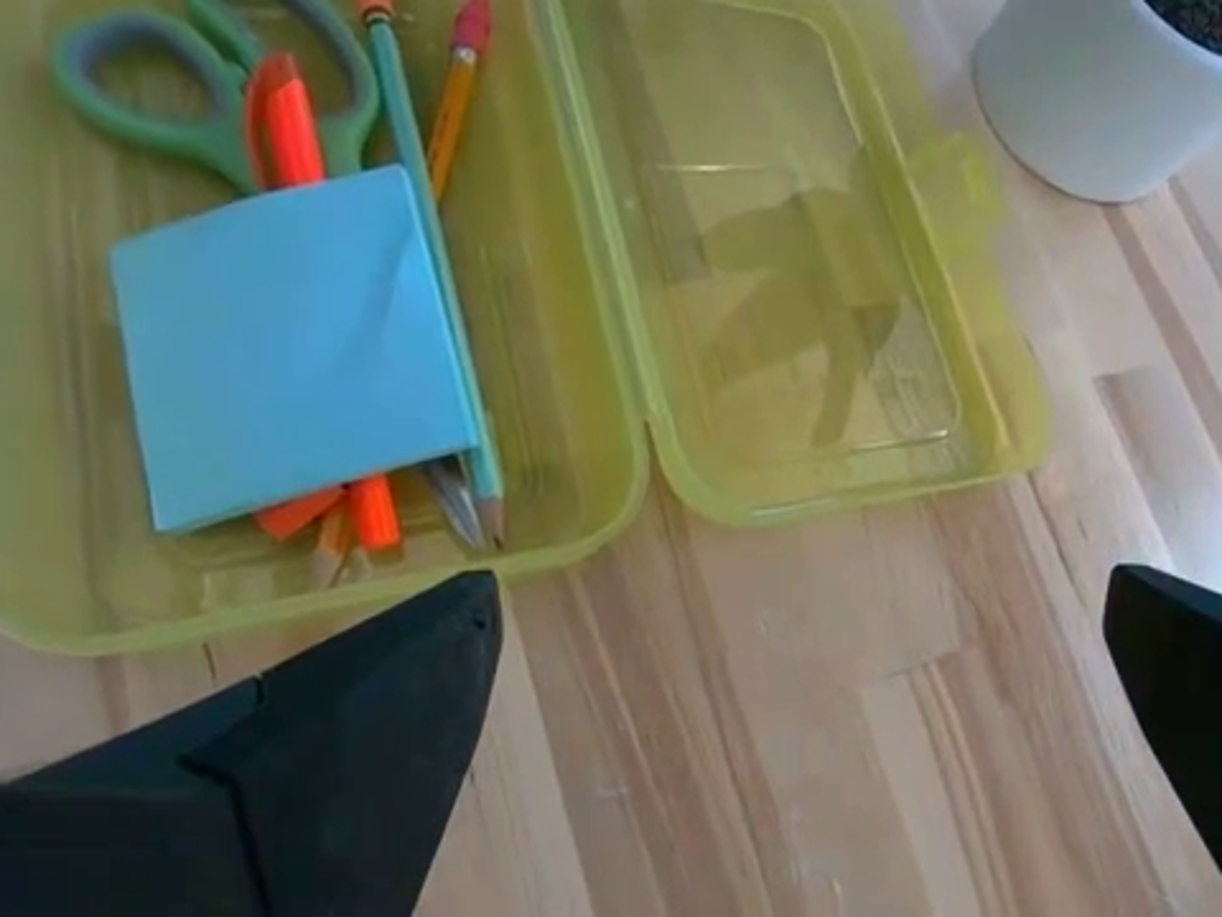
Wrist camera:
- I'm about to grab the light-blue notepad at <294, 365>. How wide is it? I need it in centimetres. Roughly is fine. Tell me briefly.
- 7cm
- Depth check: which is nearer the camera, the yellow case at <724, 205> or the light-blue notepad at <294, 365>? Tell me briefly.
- The light-blue notepad.
